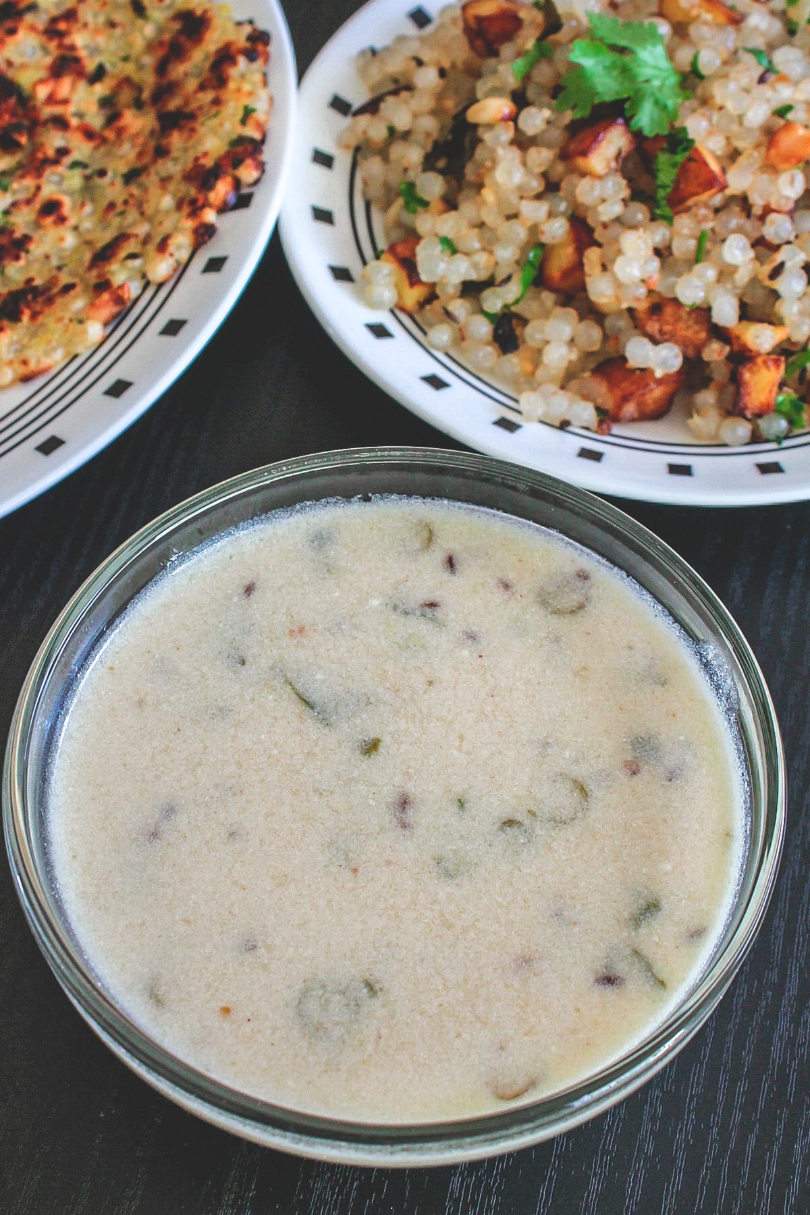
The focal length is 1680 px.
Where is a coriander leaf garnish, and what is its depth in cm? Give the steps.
Position in the image: (624, 74)
Edge pixels: (574, 44), (678, 107)
Apparent size = √((678 - 574)² + (107 - 44)²) = 122 px
Actual size ≈ 2.6 cm
Distance from the camera = focal length · actual size / apparent size = 1680 · 2.6 / 122 = 35.8 cm
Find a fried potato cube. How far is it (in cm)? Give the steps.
Position in the image: (634, 390)
Edge pixels: (592, 376), (674, 395)
Apparent size = √((674 - 592)² + (395 - 376)²) = 84 px
Actual size ≈ 1.8 cm
Distance from the camera = focal length · actual size / apparent size = 1680 · 1.8 / 84 = 36.0 cm
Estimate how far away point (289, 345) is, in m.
0.387
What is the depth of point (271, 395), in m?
0.377
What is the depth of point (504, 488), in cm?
32.6
